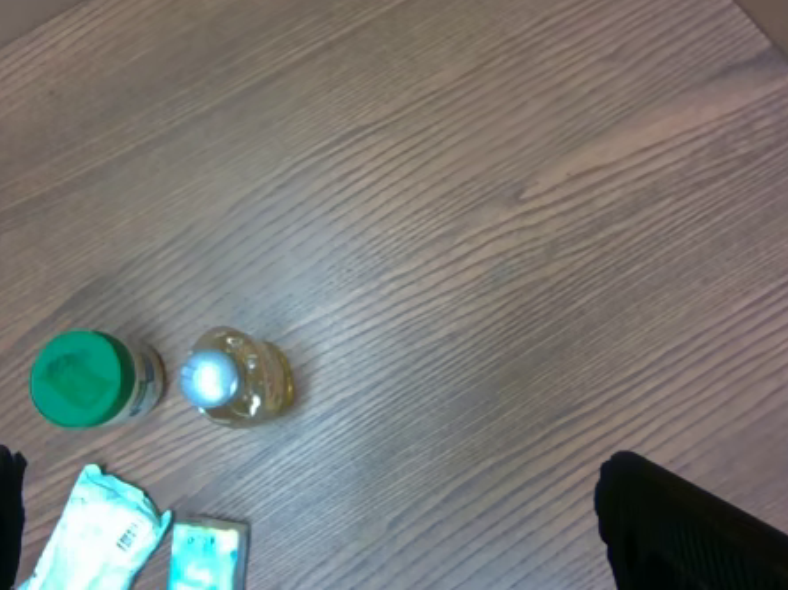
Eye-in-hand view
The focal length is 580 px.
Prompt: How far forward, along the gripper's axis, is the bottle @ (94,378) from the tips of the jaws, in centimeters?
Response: 24.8 centimeters

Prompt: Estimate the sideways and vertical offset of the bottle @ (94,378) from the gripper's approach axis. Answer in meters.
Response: Left by 0.156 meters, down by 0.156 meters

